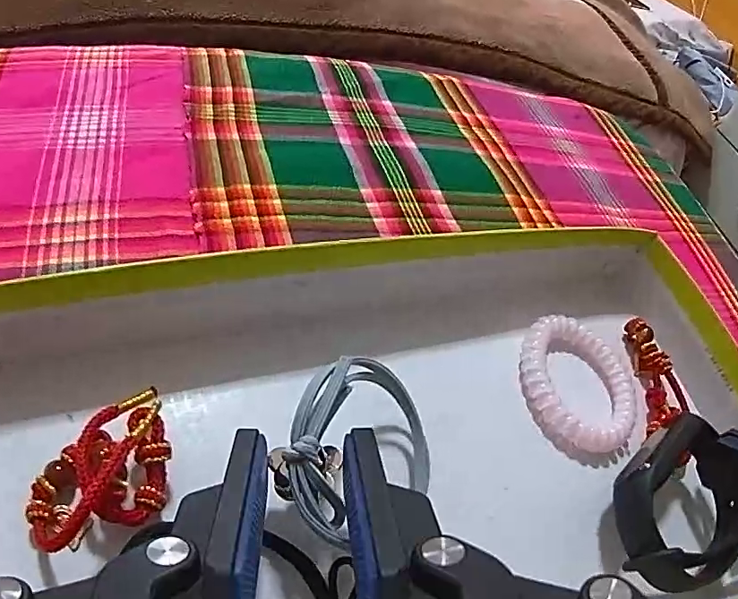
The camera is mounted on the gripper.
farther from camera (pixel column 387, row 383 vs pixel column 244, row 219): pixel column 244, row 219
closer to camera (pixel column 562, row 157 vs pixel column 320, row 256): pixel column 320, row 256
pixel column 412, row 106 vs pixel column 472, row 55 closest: pixel column 412, row 106
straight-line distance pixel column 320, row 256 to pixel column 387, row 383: 1.6 in
